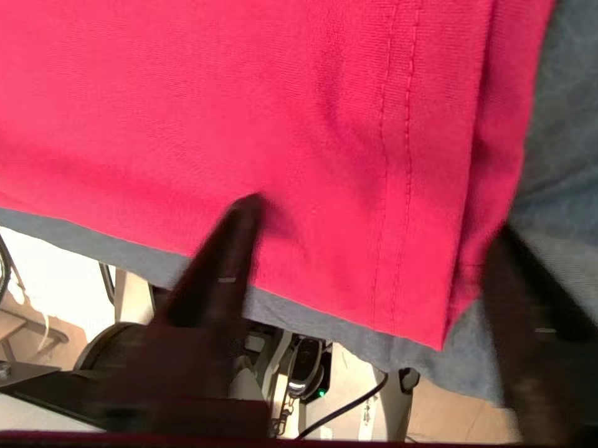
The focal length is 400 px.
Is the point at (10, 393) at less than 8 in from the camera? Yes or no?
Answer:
No
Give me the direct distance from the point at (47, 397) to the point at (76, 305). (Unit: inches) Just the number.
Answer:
40.3
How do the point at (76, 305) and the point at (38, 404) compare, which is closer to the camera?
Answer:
point at (38, 404)
